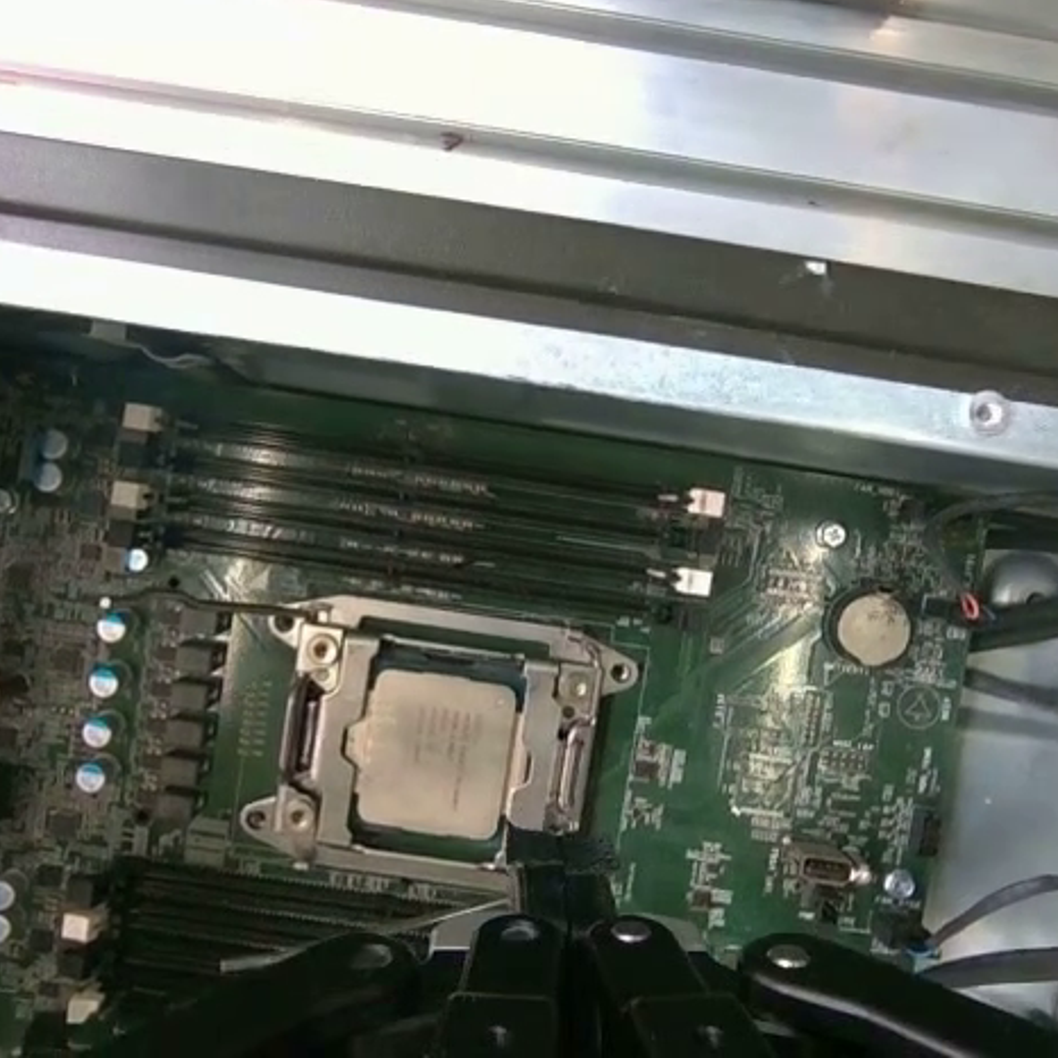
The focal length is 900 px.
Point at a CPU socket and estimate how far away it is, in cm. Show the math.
Location: (439, 727)
Opposite edges: (287, 722), (588, 768)
Span in the image = √((588 − 287)² + (768 − 722)²) = 304 px
Actual span ≈ 8.4 cm
Depth = focal length × actual span ÷ span in the image = 900 × 8.4 ÷ 304 = 24.9 cm
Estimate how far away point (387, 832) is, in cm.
25.0
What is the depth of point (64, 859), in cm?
25.3
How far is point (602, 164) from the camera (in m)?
0.279
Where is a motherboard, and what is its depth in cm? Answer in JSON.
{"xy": [225, 661], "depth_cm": 25.2}
